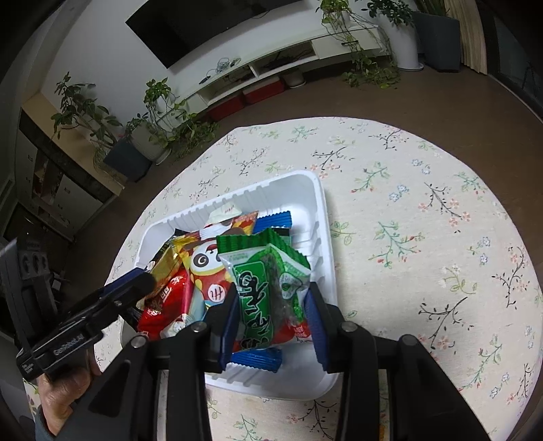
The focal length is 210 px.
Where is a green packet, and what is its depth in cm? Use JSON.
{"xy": [268, 271], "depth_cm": 11.0}
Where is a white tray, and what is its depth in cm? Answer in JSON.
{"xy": [297, 192], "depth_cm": 20.2}
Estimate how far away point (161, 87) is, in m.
1.303
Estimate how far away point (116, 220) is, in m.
1.852
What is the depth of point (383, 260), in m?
0.145
